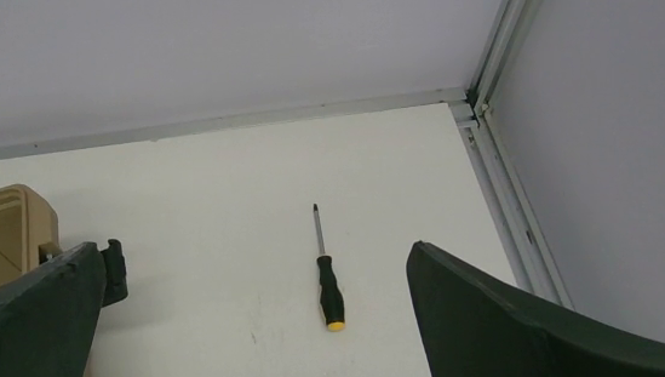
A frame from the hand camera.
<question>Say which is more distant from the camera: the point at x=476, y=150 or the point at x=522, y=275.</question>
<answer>the point at x=476, y=150</answer>
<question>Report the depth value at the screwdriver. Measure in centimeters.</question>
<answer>~56.5 centimeters</answer>
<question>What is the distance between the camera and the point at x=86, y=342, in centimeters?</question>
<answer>~12.7 centimeters</answer>
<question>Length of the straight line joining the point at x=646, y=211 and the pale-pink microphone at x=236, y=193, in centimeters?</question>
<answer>no pale-pink microphone in this image</answer>
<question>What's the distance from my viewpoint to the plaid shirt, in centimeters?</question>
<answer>not in the image</answer>
